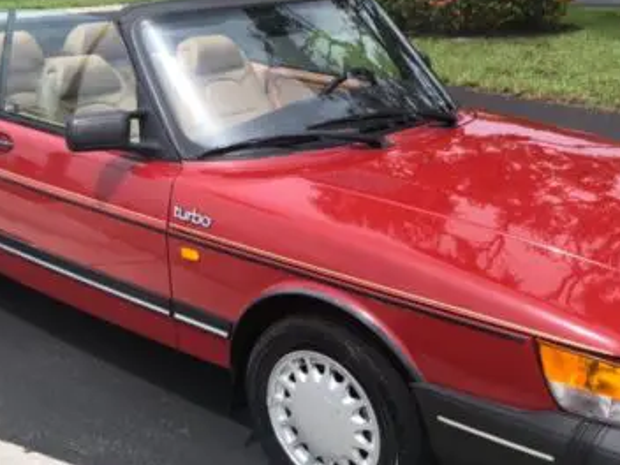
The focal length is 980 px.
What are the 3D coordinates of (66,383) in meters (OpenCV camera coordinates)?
(-1.08, 0.66, 4.31)

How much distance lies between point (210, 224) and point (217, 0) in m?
1.17

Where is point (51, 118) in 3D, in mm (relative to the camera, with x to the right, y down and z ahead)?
(-1099, -482, 4237)

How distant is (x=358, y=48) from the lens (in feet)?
14.2

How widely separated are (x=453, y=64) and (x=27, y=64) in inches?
343

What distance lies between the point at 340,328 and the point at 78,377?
1699 mm

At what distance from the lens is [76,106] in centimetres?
420

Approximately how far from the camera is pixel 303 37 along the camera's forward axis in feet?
13.9

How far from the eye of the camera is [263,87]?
13.0ft

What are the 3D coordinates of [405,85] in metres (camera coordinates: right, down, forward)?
(0.42, -0.64, 4.34)

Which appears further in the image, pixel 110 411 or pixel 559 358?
pixel 110 411

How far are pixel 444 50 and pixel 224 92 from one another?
34.0 feet

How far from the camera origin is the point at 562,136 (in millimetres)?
4248

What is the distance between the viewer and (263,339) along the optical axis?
3367 mm

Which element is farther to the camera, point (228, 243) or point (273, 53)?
point (273, 53)

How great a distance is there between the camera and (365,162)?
12.0 ft

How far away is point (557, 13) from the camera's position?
15.4 meters

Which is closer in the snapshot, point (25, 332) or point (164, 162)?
point (164, 162)

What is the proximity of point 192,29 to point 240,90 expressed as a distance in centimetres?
32

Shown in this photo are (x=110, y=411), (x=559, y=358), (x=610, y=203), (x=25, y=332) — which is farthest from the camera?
(x=25, y=332)

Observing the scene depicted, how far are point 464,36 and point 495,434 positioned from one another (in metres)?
13.1

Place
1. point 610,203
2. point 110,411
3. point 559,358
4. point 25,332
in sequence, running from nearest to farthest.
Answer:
point 559,358
point 610,203
point 110,411
point 25,332

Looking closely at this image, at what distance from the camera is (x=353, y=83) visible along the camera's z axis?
417 centimetres
